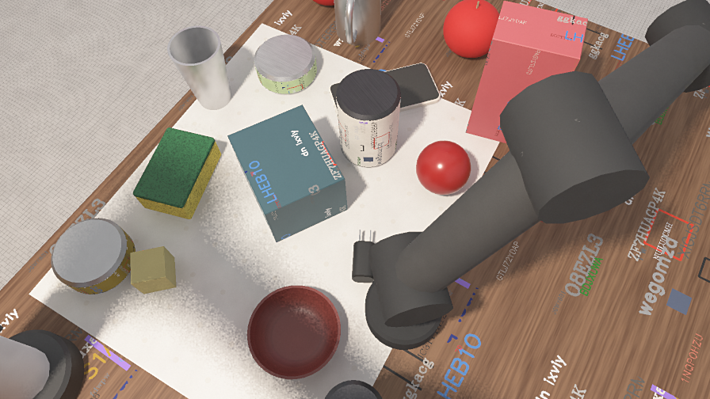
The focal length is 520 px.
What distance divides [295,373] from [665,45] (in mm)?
464

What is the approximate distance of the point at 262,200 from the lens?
56.8cm

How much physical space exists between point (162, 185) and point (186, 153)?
0.050 metres

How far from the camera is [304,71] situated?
0.709m

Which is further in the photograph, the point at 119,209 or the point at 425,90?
the point at 425,90

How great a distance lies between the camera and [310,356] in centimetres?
56.4

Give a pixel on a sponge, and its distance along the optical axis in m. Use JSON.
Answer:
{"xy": [177, 172], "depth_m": 0.634}

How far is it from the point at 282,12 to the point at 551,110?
603 millimetres

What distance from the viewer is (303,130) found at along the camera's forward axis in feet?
1.998

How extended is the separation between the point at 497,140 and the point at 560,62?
0.162 metres

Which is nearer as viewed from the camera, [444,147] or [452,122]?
[444,147]

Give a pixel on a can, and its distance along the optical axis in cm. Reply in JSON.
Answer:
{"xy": [368, 116], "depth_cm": 57.9}

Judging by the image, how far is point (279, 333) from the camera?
577 millimetres

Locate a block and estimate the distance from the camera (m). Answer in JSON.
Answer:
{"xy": [153, 270], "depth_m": 0.579}

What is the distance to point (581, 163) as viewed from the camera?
283mm

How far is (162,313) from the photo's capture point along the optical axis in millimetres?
595

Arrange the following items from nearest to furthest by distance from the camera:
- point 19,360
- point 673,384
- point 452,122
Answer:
point 19,360, point 673,384, point 452,122

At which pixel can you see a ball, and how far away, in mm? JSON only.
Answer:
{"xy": [443, 167], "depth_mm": 602}

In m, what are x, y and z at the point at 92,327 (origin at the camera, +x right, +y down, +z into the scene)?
(-0.296, 0.144, 0.589)

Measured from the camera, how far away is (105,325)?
1.935ft

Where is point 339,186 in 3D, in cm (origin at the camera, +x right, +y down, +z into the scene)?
(-1.7, -1.5, 58.7)
